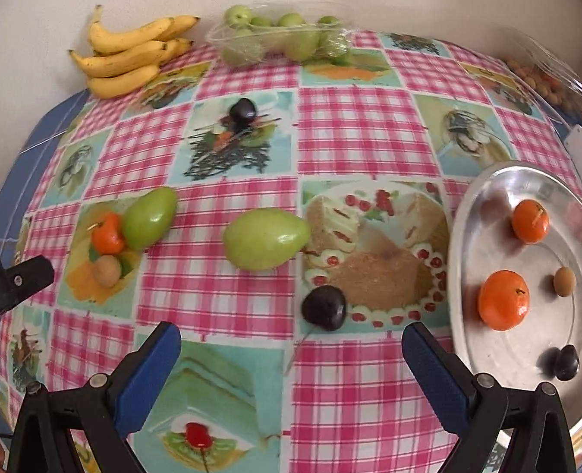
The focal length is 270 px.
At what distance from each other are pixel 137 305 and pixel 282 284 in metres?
0.119

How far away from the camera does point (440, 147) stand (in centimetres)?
21.4

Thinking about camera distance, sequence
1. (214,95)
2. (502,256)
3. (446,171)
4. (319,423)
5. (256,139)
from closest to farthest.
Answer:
(319,423) < (502,256) < (446,171) < (256,139) < (214,95)

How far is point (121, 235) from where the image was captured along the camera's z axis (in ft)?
0.621

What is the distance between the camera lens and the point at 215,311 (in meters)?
0.174

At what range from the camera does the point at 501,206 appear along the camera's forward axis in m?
0.174

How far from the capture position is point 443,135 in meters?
0.219

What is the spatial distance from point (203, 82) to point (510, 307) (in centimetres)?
39.4

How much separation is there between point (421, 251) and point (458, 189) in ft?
0.242

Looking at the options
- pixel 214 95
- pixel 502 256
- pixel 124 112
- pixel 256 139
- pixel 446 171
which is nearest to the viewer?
pixel 502 256

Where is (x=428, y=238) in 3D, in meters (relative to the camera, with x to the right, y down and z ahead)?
(0.102, 0.001, 0.179)

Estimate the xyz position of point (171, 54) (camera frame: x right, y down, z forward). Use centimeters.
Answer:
(-19.6, -30.6, 33.1)

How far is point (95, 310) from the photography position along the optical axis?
18.2 centimetres

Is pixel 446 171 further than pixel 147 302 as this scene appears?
Yes

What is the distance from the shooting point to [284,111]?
0.816 feet

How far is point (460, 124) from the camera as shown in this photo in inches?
8.83

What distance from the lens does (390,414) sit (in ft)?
0.432

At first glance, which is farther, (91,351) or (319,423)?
(91,351)

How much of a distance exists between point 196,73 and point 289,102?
0.177 meters

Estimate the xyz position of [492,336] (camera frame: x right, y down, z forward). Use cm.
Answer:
(14.8, 7.1, 14.1)

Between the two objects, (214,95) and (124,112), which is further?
(124,112)

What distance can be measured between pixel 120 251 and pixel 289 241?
0.148 metres

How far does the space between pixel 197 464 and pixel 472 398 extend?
17.7 cm
